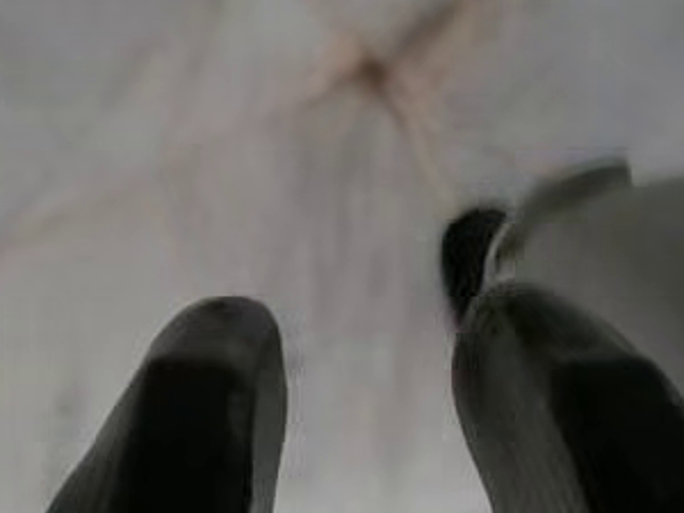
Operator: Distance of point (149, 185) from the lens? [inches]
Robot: around 26 inches
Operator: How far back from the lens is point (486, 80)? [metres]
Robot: around 0.66 metres
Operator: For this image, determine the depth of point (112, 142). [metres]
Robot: around 0.67 metres
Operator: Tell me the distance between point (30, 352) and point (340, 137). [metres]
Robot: around 0.28 metres
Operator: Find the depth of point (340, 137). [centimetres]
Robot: around 66 centimetres
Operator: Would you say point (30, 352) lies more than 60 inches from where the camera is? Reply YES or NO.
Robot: NO
